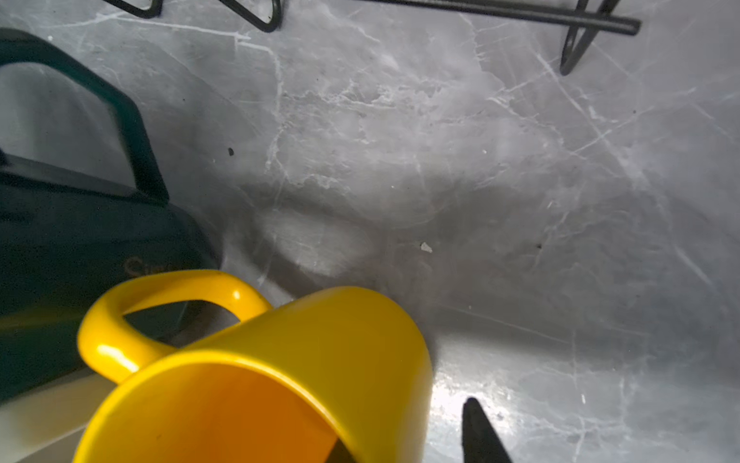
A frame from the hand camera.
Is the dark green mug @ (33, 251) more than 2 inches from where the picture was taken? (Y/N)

Y

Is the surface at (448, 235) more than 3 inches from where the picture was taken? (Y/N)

Y

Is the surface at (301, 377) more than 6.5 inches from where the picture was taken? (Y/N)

N

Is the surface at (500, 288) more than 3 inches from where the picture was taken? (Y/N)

Y

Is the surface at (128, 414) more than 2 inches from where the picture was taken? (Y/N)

Y

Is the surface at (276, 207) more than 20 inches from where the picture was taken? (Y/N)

N

